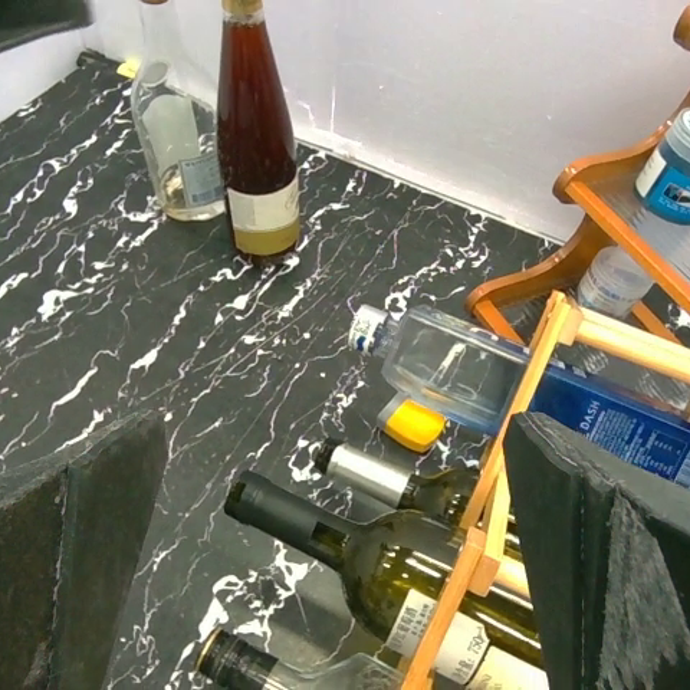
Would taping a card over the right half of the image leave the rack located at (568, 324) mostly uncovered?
no

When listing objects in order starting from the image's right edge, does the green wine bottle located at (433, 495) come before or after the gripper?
before

